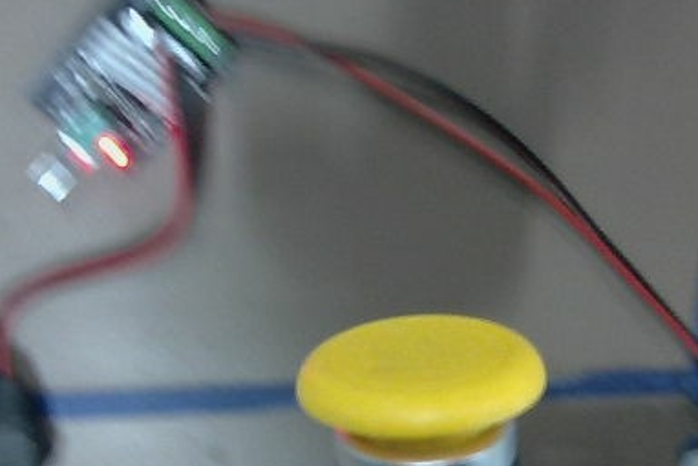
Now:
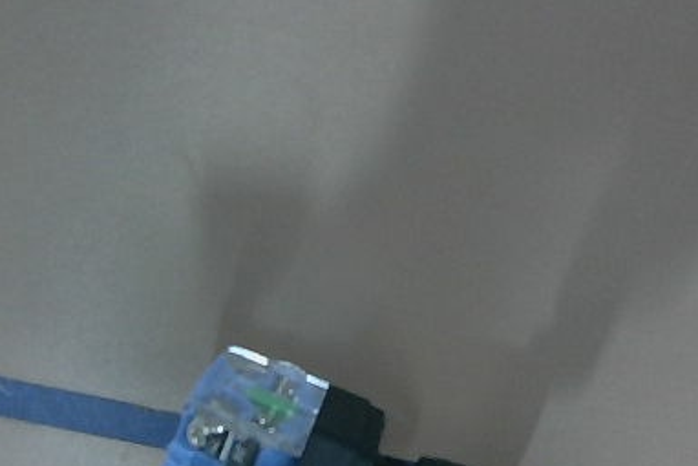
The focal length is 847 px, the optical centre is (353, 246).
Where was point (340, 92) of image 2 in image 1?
out of view
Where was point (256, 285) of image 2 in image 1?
out of view
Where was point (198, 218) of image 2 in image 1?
out of view
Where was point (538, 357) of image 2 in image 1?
out of view
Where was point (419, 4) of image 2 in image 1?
out of view
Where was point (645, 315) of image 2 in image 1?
out of view
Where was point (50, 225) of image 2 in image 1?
out of view
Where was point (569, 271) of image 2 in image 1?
out of view
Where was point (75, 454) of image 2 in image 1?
out of view
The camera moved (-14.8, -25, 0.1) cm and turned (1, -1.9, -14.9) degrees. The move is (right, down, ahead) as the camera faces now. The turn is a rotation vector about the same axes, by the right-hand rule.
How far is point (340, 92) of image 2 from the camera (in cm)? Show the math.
Same point in image 1: out of view, so can't triangulate
Depth ≈ 17.6 cm
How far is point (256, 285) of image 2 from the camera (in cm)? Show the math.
Same point in image 1: out of view, so can't triangulate
Depth ≈ 18.8 cm
